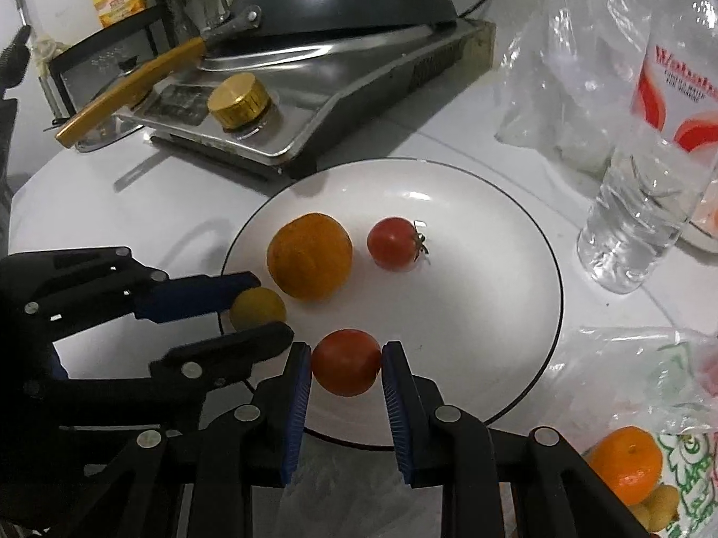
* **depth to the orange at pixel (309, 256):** 15.1 cm
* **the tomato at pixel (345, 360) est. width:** 2.5 cm
